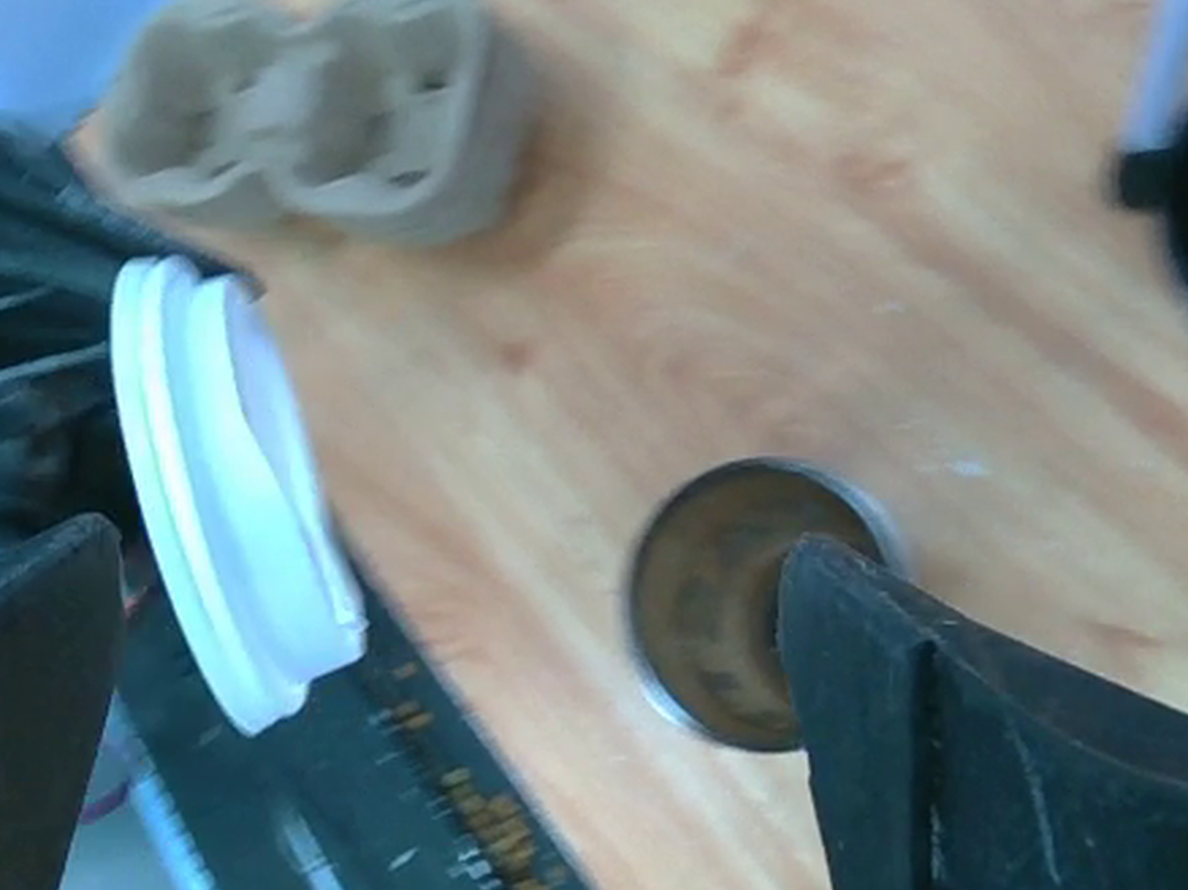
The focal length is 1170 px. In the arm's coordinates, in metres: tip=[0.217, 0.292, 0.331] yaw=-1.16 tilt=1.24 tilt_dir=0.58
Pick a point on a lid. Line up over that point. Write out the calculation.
Lid: pixel (264, 587)
Where the gripper would land: (875, 702)
Gap right in the image ≈ -0.049 m
Gap up in the image ≈ 0.002 m
Image right, in the arm's axes = (cos(yaw), sin(yaw)) = (cos(-1.16), sin(-1.16)) = (0.399, -0.917)
Image up, in the arm's axes = (-sin(yaw), cos(yaw)) = (0.917, 0.399)
Move = gap right * image right + gap up * image up = -0.049 * (0.399, -0.917) + 0.002 * (0.917, 0.399) = (-0.018, 0.046) m
Goal = tip + move = (0.217, 0.292) + (-0.018, 0.046) = (0.199, 0.338) m
Distance to move = sqrt((-0.018)^2 + 0.046^2) = 0.049 m
Lined up before moving (within 0.02 m)? 0.049 >= 0.02, so no
